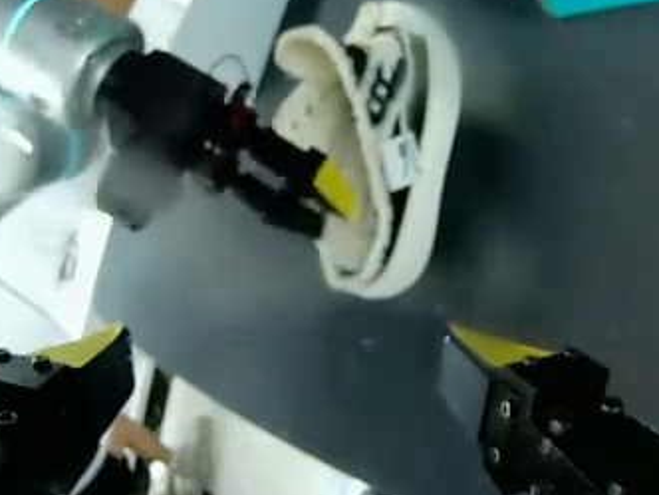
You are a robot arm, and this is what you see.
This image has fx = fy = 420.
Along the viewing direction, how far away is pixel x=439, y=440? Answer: ~10.5 in.
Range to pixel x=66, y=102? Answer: ~9.0 in.
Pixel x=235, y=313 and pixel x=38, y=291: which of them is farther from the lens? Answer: Pixel x=38, y=291.
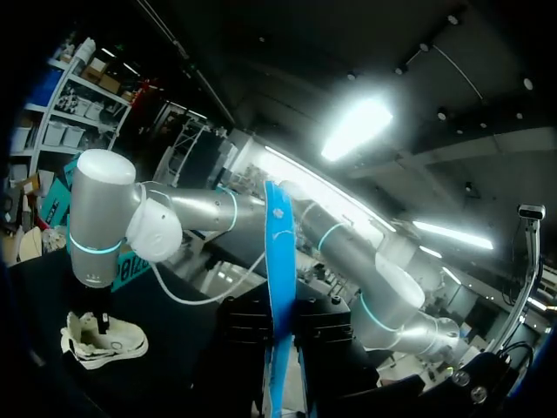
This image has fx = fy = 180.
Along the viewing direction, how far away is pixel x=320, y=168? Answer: ~219.1 in.
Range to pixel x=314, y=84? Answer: ~95.0 in.
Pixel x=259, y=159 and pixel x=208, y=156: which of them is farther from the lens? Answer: Pixel x=259, y=159.
